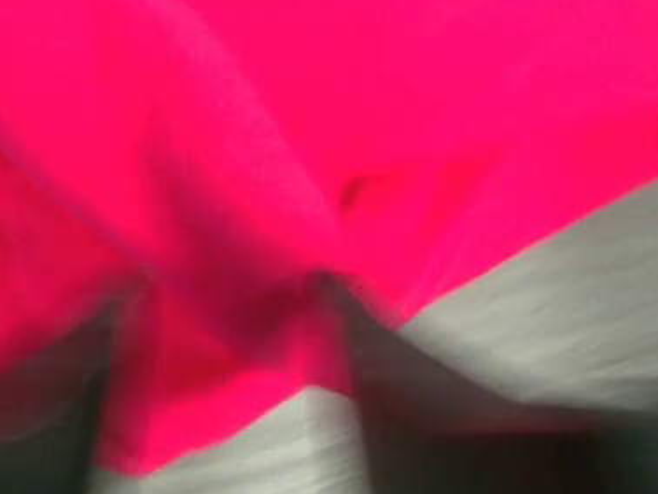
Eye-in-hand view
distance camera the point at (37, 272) around 219 millimetres
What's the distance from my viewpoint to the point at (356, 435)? around 100 millimetres
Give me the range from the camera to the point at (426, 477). around 65 millimetres
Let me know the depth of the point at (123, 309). around 120 millimetres
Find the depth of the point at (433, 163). around 277 millimetres
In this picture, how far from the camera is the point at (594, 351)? around 316 millimetres
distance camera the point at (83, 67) around 182 millimetres
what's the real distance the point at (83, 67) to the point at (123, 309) around 92 millimetres
